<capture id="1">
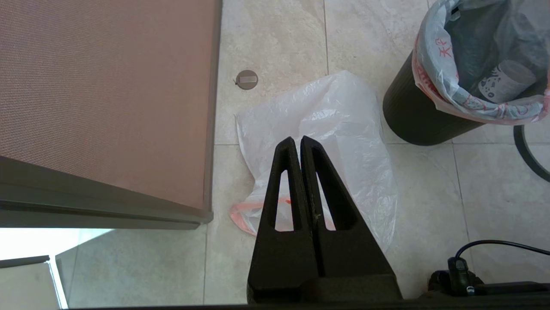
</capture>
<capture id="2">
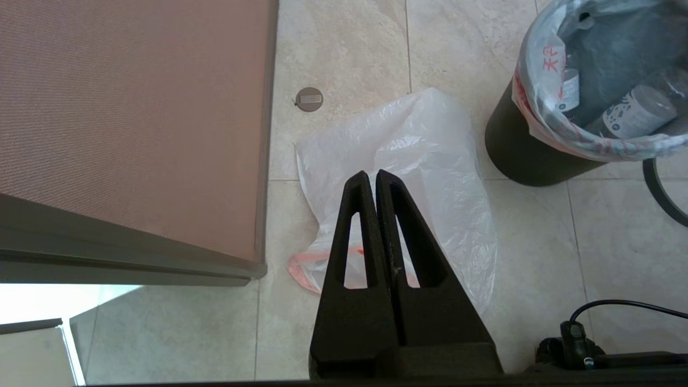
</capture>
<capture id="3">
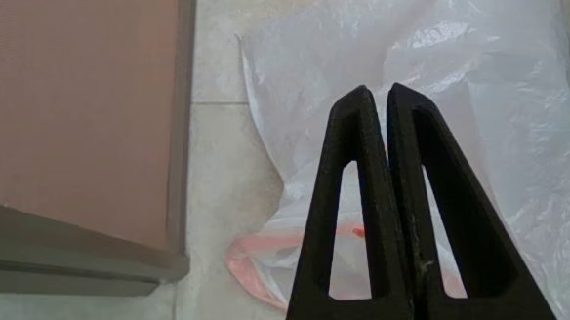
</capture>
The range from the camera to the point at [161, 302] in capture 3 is 66.7 centimetres.
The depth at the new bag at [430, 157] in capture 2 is 56.7 centimetres.
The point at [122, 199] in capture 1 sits 27.0 centimetres from the camera.
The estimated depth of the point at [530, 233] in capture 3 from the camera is 57.8 centimetres.
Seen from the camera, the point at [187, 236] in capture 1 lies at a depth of 65.1 centimetres.
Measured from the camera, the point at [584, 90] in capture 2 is 59.4 centimetres away.
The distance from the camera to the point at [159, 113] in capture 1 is 40.1 centimetres.
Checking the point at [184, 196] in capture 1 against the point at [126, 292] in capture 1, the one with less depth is the point at [184, 196] in capture 1.
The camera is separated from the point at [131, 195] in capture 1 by 28.8 centimetres.
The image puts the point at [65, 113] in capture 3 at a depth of 40.6 centimetres.
